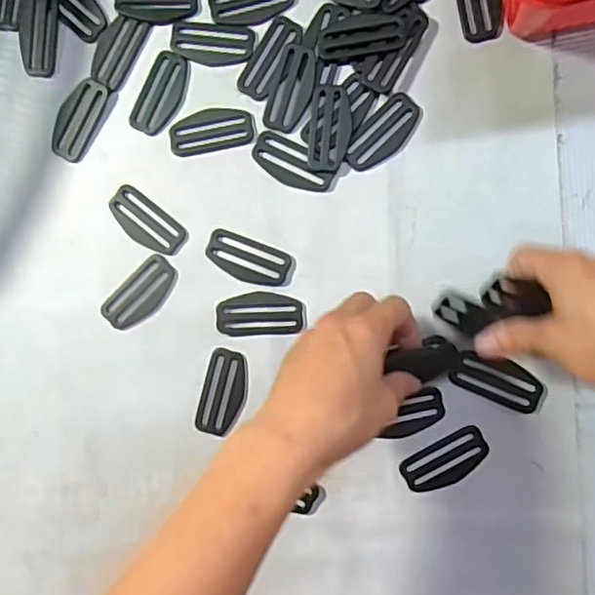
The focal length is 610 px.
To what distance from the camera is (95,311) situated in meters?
0.440

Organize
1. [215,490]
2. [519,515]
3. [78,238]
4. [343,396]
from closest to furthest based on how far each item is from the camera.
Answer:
[215,490] < [343,396] < [519,515] < [78,238]

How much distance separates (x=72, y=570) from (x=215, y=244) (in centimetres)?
25.2

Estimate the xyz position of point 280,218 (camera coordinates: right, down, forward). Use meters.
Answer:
(-0.012, -0.056, 0.427)

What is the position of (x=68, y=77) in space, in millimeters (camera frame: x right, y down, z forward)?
(-170, -164, 451)

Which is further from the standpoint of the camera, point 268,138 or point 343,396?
point 268,138

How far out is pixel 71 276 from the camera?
0.446m

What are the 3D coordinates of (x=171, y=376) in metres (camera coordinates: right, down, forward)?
(-0.090, 0.056, 0.432)

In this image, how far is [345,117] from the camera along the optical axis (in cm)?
41.8

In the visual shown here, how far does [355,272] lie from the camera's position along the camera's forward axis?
16.46 inches

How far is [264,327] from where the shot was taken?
42.7 cm

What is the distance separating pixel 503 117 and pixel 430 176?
62 millimetres

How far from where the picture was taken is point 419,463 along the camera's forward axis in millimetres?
410

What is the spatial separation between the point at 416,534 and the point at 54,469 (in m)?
0.262

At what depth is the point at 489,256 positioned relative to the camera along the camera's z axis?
1.351 ft

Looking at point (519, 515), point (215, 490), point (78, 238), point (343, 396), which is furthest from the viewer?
point (78, 238)

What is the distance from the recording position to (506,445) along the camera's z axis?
40.5 cm

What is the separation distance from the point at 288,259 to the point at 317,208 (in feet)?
0.136

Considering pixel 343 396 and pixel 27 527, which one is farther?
pixel 27 527

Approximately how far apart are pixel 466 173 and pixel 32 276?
0.323 m

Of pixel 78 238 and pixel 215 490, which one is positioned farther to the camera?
pixel 78 238

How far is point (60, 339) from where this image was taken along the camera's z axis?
0.443 meters

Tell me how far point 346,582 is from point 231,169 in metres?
0.298
